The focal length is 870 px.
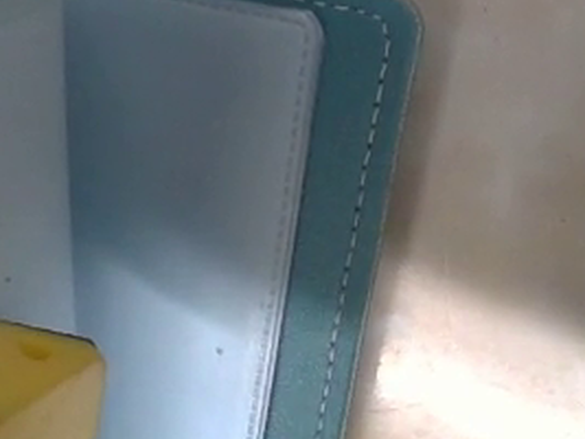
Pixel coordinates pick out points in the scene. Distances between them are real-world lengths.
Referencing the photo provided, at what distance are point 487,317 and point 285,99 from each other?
0.142 ft

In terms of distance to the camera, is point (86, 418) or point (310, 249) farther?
point (310, 249)

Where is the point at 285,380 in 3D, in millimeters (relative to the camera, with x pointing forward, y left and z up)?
(136, 1, -25)

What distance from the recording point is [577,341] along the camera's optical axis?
12.3 centimetres

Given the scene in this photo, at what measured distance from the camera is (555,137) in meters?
0.117

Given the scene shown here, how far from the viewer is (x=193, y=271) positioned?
135 millimetres

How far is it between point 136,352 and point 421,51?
0.067m

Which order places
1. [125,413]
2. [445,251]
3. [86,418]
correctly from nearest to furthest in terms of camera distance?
[86,418] → [445,251] → [125,413]

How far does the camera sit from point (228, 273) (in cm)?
13.4

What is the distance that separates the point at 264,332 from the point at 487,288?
3.5 centimetres

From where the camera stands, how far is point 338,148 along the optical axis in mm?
125

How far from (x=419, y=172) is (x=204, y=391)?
50 mm

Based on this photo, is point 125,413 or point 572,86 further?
point 125,413

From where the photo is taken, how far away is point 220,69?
0.416ft

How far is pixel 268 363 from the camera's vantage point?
136mm

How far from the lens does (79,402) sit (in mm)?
102

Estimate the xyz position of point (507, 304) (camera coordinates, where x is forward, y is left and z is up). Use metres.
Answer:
(0.125, -0.031, -0.012)

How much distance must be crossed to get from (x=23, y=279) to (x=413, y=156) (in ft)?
0.214

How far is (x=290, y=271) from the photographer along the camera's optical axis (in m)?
0.131

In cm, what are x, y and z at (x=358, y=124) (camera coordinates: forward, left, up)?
(12.4, -0.9, 1.4)

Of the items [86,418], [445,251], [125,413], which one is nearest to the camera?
[86,418]
